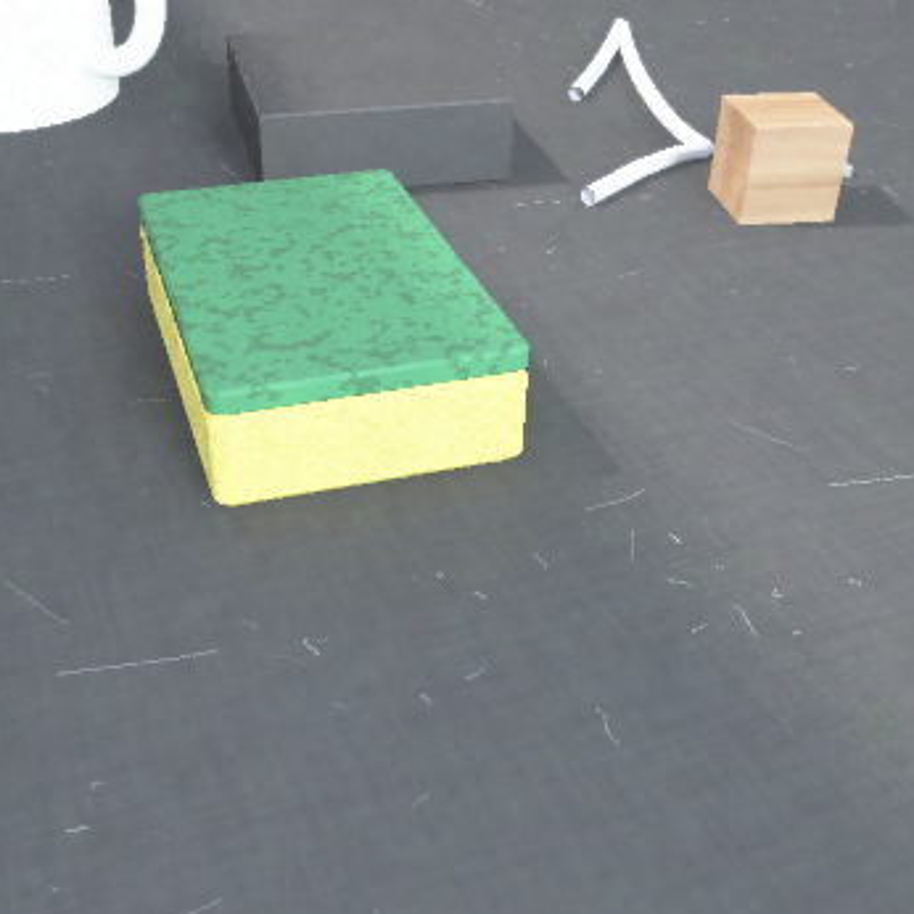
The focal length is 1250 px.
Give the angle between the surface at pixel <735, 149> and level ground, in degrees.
90°

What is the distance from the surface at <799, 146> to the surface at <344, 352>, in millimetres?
191 mm

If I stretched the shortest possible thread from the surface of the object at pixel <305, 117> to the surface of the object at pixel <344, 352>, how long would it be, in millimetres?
54 mm

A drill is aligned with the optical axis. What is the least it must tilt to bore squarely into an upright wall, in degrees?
34°

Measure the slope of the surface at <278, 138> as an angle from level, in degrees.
90°

